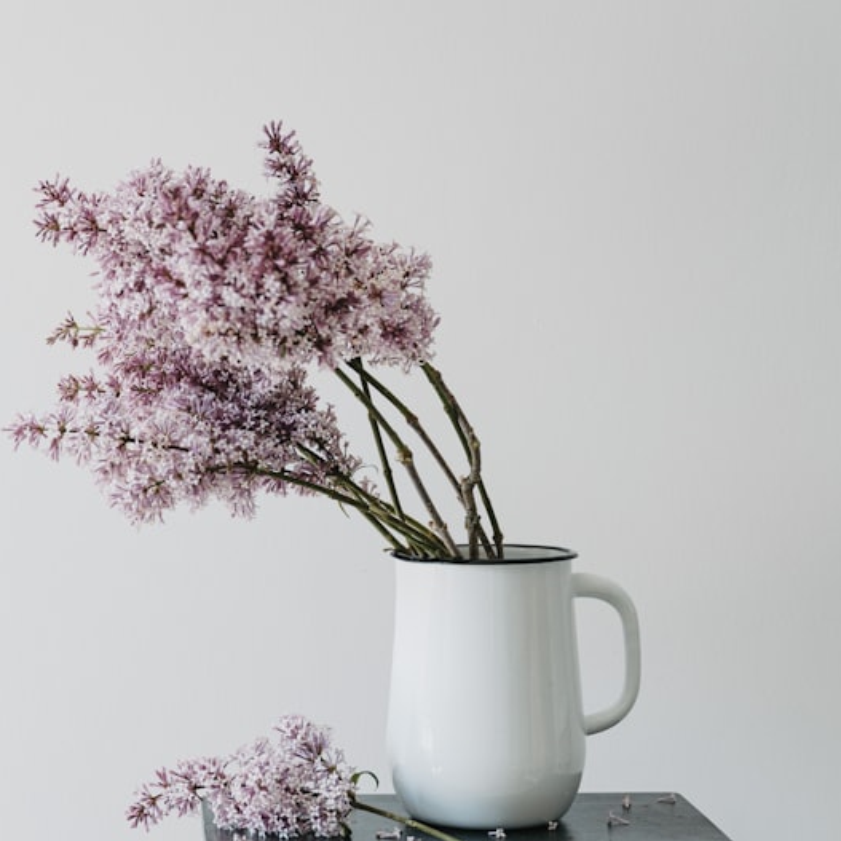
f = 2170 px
Query: Would the white vase go between two walls 0.3 metres apart?
Result: Yep.
Query: Report the longest visible dimension of the pitcher rim.
Result: Approximately 0.15 metres.
Query: Estimate the true distance between the lilac flower bunch located at (254, 358) and the pitcher rim located at (503, 560).
Result: Approximately 0.27 metres.
